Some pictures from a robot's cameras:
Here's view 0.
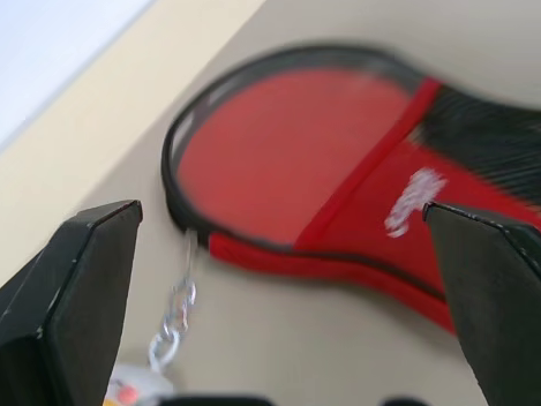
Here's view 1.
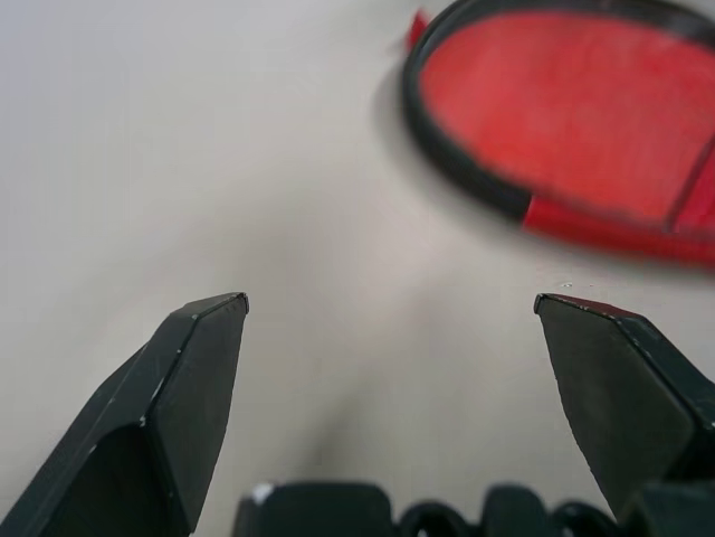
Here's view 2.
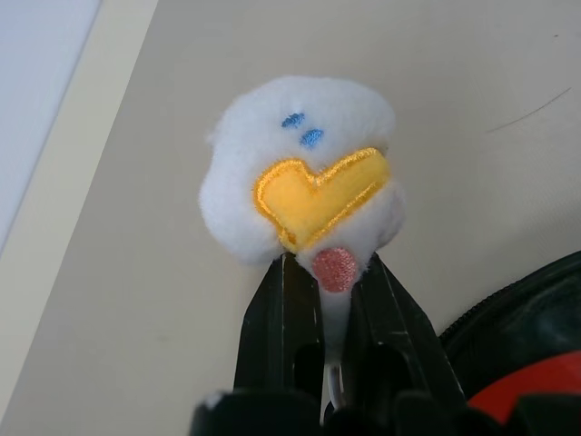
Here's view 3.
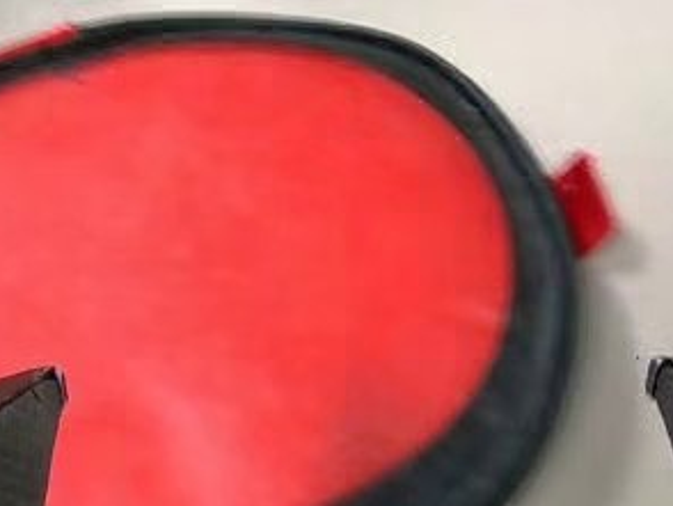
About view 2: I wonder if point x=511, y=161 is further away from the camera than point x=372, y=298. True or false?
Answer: true
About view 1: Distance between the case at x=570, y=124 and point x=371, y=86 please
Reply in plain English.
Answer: Just about 4.2 in.
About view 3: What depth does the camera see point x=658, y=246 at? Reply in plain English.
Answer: About 8.6 in.
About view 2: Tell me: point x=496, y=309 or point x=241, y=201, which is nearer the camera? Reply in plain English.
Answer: Point x=241, y=201 is in front.
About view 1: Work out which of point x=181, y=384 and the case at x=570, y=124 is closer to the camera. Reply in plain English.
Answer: Going with point x=181, y=384.
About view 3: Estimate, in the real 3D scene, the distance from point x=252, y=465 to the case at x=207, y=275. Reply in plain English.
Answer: ~1.9 in
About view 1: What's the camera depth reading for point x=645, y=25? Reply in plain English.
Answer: The camera is 10.0 in from point x=645, y=25.
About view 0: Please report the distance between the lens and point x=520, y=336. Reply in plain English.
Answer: Around 2.9 in.
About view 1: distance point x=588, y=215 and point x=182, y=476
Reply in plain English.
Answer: I get 6.9 in.
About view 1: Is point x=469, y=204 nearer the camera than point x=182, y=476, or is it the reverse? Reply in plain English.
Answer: Point x=182, y=476 is closest.
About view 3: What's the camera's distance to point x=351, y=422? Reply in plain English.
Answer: Around 7.2 in.
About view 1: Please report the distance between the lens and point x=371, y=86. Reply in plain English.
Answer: It's 9.6 in away.
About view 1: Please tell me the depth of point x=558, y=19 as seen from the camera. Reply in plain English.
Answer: About 10.3 in from the camera.
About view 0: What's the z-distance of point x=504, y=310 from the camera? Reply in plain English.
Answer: Maybe 3.0 in.
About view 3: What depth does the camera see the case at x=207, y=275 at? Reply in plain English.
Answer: I'd estimate 8.0 in.
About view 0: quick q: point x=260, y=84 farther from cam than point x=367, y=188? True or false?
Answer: true
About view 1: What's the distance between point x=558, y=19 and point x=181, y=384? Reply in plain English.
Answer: roughly 11.8 in
